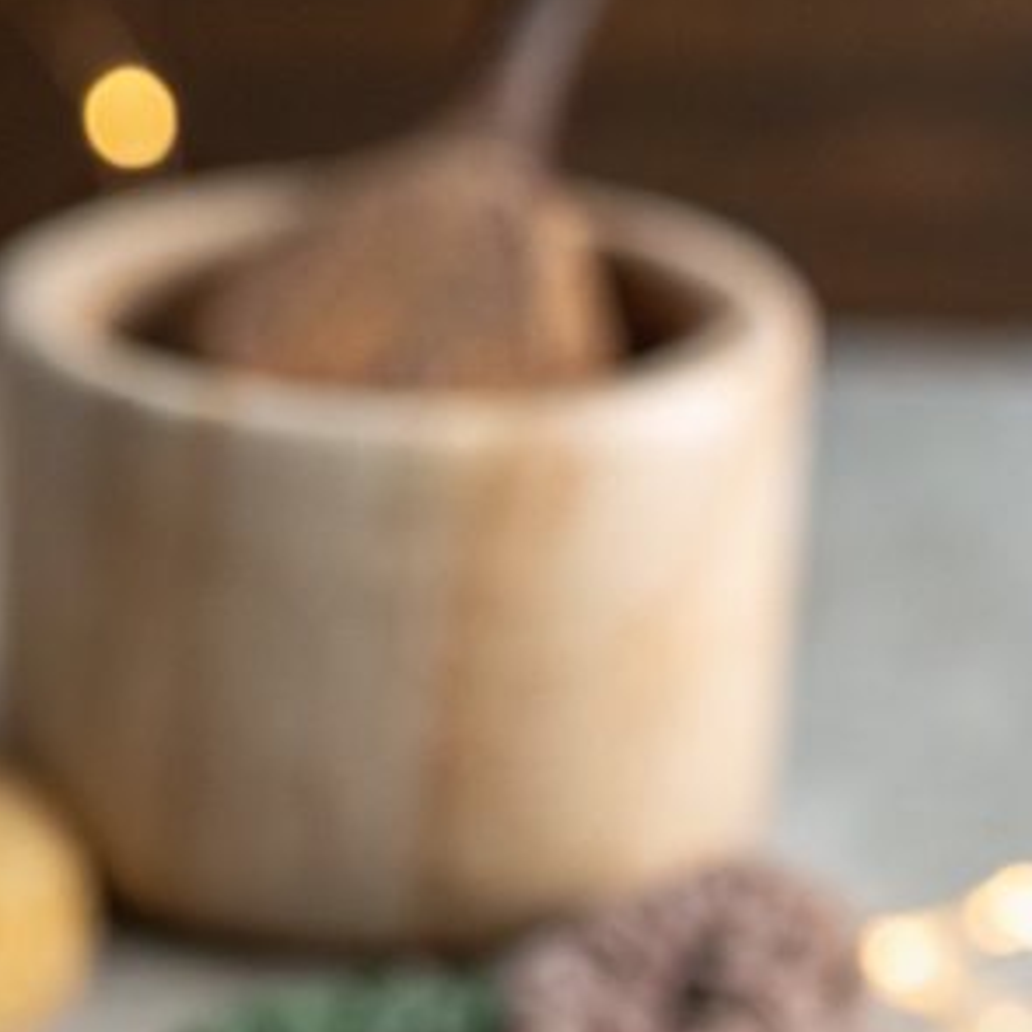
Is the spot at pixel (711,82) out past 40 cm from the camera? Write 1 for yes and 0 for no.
1
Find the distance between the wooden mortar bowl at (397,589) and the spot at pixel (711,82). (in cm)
19.2 cm
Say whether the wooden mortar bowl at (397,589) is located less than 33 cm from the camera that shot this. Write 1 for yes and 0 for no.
0
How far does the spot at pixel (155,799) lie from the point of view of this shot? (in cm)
65.6 cm
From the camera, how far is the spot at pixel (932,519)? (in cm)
76.9 cm
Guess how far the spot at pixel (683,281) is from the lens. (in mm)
661 mm
